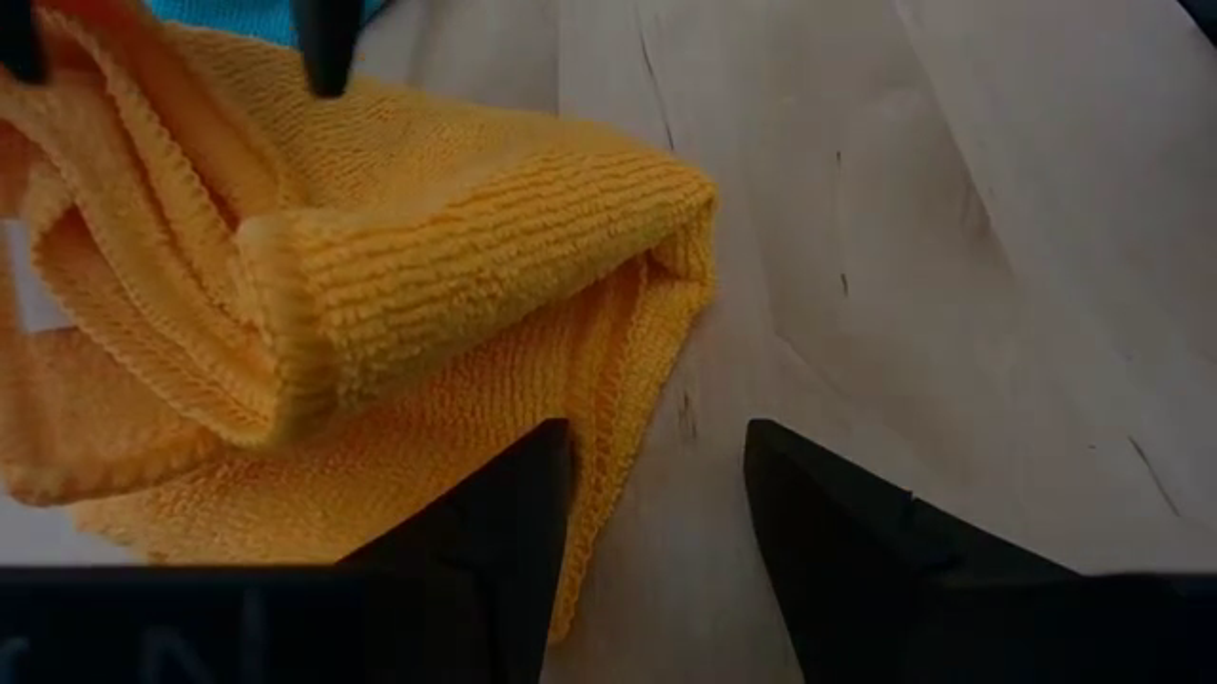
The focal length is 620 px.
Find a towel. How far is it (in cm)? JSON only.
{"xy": [383, 274], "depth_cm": 8.0}
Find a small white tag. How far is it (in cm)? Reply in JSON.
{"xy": [40, 314], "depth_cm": 10.7}
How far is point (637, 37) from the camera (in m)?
0.18
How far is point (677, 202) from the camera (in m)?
0.11
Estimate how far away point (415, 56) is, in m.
0.20
